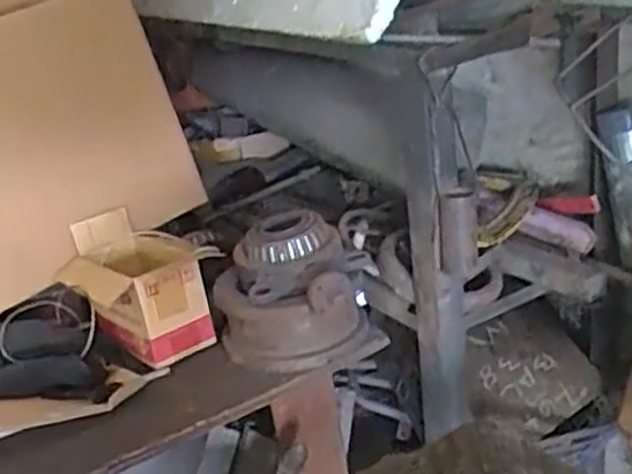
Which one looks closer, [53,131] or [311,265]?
[311,265]

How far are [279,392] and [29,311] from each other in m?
0.448

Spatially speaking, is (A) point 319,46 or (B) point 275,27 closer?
(A) point 319,46

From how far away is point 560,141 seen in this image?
1412 mm

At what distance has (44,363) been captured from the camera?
3.628 feet

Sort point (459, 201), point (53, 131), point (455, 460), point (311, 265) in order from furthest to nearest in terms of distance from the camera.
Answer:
point (53, 131) → point (311, 265) → point (459, 201) → point (455, 460)

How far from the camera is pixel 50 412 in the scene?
3.473 ft

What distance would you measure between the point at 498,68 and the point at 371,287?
544mm

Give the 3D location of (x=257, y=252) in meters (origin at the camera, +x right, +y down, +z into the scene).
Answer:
(-0.087, 0.023, 1.159)

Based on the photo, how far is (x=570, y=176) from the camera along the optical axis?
1.399 m

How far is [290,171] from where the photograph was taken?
68.92 inches

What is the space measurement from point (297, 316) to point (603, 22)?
23.68 inches

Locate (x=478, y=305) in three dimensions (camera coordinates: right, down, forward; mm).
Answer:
(249, 105, 1184)

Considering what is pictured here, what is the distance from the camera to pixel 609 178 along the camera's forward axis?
1170 mm

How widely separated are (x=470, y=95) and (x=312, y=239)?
53.0cm

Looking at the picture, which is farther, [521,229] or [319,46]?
[521,229]

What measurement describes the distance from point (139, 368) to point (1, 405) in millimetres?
192

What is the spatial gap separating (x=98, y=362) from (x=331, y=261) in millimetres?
362

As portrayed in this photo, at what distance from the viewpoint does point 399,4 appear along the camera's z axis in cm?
103.7

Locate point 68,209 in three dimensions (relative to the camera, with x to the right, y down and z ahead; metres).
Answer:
(-0.489, -0.054, 1.552)

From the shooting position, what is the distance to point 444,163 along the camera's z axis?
105.1cm

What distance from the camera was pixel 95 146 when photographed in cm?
147.3

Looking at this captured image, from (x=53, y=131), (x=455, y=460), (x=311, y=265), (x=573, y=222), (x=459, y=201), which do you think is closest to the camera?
(x=455, y=460)
